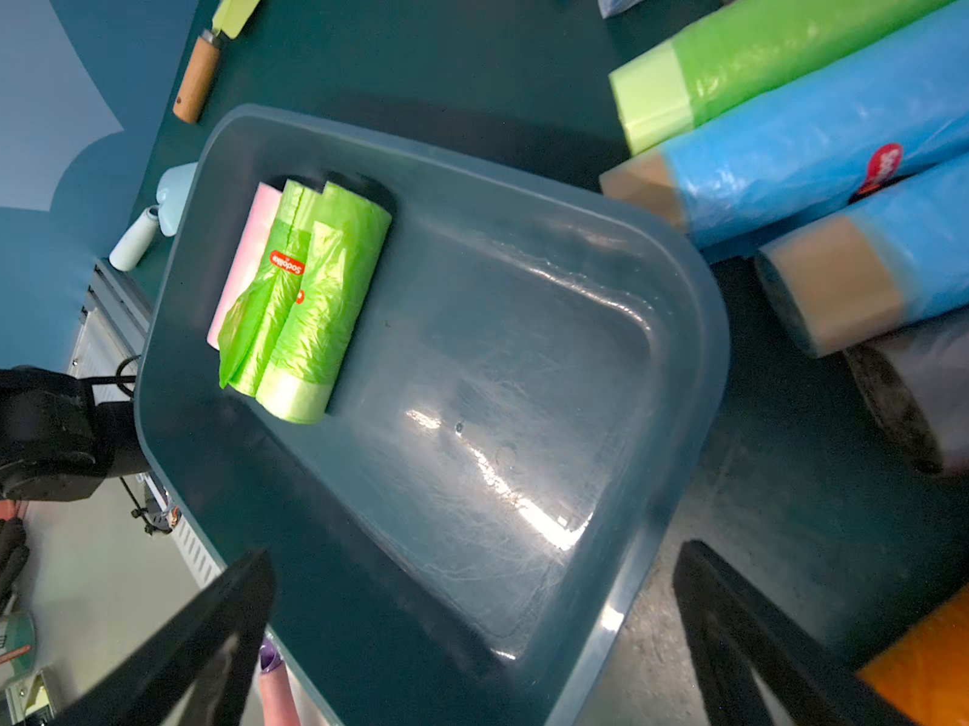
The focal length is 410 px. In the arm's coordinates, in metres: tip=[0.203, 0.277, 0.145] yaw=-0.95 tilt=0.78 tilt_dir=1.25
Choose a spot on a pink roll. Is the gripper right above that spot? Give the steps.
Pink roll: pixel (252, 244)
Where the gripper would land: (597, 489)
Gap right in the picture ≈ -0.238 m
Gap up in the picture ≈ 0.153 m
Picture right, in the arm's axes = (cos(yaw), sin(yaw)) = (cos(-0.95), sin(-0.95)) = (0.582, -0.813)
Picture up, in the arm's axes = (-sin(yaw), cos(yaw)) = (0.813, 0.582)
Move = gap right · picture right + gap up · picture up = -0.238 · (0.582, -0.813) + 0.153 · (0.813, 0.582) = (-0.014, 0.283) m
Target = tip + move = (0.203, 0.277) + (-0.014, 0.283) = (0.189, 0.560) m
Length of the move = √((-0.014)² + 0.283²) = 0.283 m
Lined up (within 0.02 m)? 0.283 ≥ 0.02, so no
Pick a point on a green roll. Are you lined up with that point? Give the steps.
Green roll: pixel (349, 228)
Where the gripper would land: (597, 489)
Gap right in the picture ≈ -0.137 m
Gap up in the picture ≈ 0.144 m
Picture right, in the arm's axes = (cos(yaw), sin(yaw)) = (cos(-0.95), sin(-0.95)) = (0.582, -0.813)
Picture up, in the arm's axes = (-sin(yaw), cos(yaw)) = (0.813, 0.582)
Move = gap right · picture right + gap up · picture up = -0.137 · (0.582, -0.813) + 0.144 · (0.813, 0.582) = (0.037, 0.195) m
Target = tip + move = (0.203, 0.277) + (0.037, 0.195) = (0.240, 0.472) m
Length of the move = √(0.037² + 0.195²) = 0.198 m
Lined up (within 0.02 m)? 0.198 ≥ 0.02, so no
